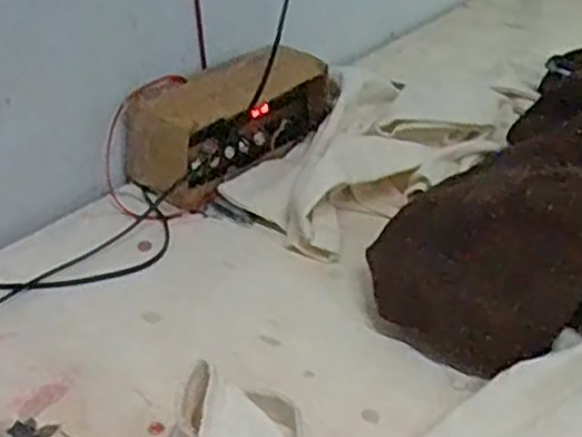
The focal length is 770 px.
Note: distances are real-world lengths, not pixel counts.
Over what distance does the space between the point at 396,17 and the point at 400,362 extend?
54.5cm

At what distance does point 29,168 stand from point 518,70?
0.483 m

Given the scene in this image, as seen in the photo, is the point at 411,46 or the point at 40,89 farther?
the point at 411,46

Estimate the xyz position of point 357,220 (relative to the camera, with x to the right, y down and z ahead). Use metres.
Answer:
(0.051, 0.001, 0.598)

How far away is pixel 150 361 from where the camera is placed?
1.557ft

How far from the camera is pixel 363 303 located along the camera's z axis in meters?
0.541

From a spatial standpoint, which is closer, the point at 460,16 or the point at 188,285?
the point at 188,285

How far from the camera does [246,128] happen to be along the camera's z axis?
25.88 inches

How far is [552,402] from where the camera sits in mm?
434

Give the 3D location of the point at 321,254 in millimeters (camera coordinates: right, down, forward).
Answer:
(22, 26, 568)

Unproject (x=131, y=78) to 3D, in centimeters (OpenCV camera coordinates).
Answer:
(-12.8, -11.3, 62.0)

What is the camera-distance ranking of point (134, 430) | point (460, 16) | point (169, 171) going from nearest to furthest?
point (134, 430)
point (169, 171)
point (460, 16)

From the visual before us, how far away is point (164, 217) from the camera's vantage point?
0.598m

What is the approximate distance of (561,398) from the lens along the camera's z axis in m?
0.435

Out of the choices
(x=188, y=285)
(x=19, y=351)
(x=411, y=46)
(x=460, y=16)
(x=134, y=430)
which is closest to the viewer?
(x=134, y=430)

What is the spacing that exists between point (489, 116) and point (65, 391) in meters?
0.407

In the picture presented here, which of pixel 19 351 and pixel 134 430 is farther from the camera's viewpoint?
pixel 19 351

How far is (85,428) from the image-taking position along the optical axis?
439 mm

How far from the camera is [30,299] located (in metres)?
0.523

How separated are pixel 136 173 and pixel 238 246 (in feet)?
0.389

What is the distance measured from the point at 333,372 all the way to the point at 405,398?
47 millimetres

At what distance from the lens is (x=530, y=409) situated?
1.424ft

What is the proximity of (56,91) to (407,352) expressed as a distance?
315mm
